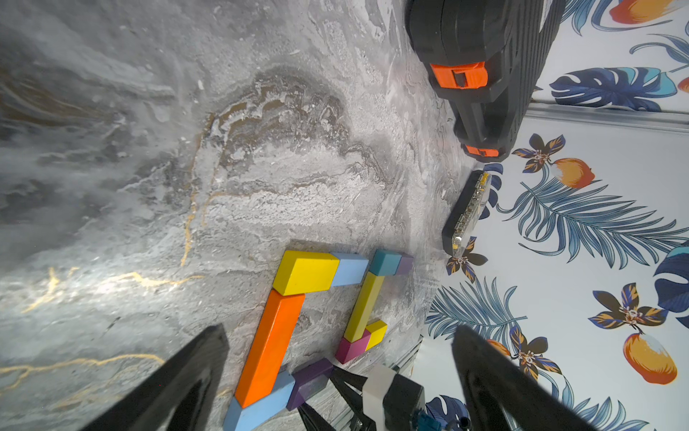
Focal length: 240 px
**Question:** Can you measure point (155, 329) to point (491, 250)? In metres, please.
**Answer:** Around 0.818 metres.

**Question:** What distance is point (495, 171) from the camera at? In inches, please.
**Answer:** The depth is 29.8 inches.

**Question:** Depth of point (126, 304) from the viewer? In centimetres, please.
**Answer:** Close to 12.0 centimetres.

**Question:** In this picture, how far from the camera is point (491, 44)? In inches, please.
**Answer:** Roughly 7.6 inches from the viewpoint.

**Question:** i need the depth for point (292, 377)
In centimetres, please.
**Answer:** Its depth is about 24.6 centimetres.

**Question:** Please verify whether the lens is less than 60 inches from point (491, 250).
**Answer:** Yep

